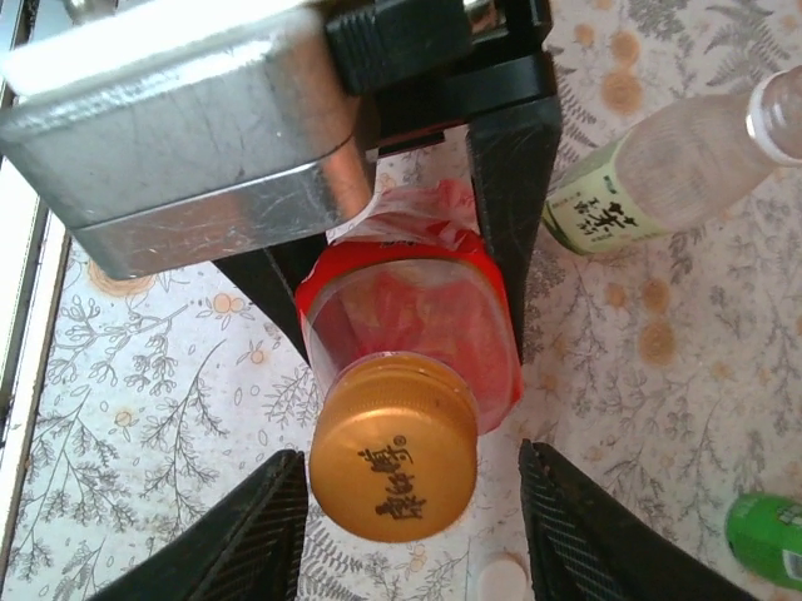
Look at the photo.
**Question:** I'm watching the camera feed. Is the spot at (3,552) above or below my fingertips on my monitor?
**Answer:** The spot at (3,552) appears below the fingertips in the picture.

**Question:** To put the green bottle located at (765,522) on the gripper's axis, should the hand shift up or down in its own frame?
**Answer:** It's down in the gripper's frame.

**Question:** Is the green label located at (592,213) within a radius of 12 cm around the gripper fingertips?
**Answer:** no

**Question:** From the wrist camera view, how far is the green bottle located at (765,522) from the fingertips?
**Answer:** Distance is 42.1 cm.

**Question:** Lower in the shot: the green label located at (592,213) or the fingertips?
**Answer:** The fingertips are lower in the shot.

